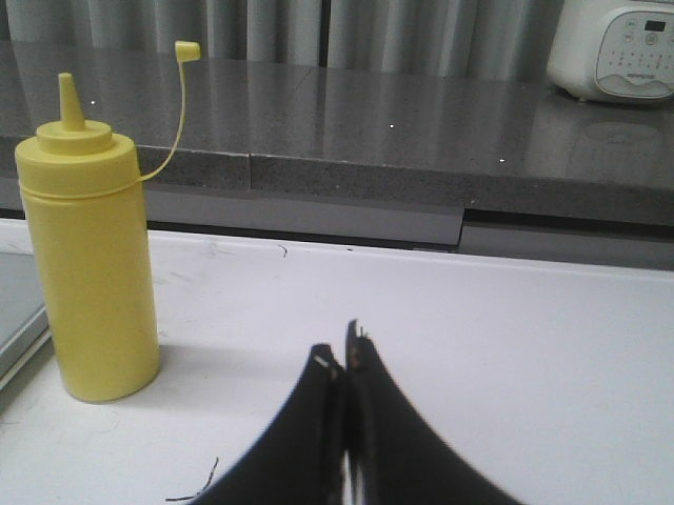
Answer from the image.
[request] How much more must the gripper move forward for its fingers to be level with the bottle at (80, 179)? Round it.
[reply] Approx. 17cm.
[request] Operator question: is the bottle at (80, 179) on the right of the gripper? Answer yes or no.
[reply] No
